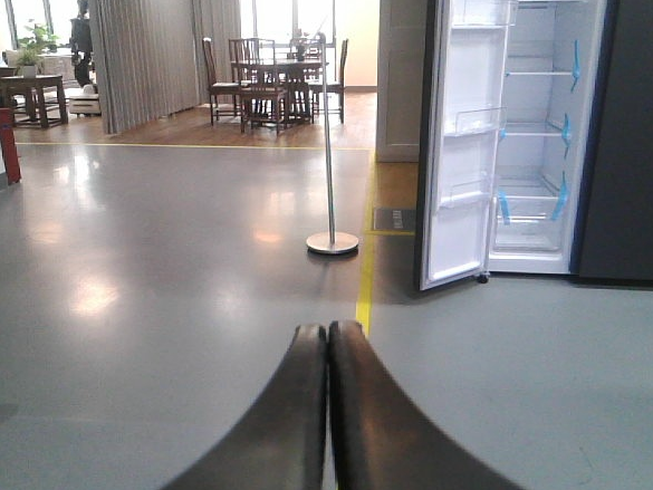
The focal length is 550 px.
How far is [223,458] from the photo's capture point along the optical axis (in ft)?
0.243

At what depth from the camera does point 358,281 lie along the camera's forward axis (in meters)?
2.580

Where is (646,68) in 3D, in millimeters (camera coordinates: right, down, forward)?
(1271, -702, 2184)

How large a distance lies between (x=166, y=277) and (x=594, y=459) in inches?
74.70

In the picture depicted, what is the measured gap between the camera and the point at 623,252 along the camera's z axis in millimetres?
2436

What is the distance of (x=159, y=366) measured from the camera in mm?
1922

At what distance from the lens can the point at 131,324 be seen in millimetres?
2204

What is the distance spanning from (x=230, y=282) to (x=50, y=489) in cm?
122.3

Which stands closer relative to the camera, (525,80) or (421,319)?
(421,319)

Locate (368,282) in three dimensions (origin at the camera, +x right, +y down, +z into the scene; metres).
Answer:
(0.195, 0.175, 2.555)

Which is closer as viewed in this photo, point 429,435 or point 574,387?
point 429,435

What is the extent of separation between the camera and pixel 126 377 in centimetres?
186.9

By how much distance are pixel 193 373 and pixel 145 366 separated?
18.0 centimetres

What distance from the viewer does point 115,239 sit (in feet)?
10.362

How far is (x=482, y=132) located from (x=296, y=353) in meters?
2.305

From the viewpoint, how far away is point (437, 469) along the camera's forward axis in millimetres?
71

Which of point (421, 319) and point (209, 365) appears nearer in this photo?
point (209, 365)
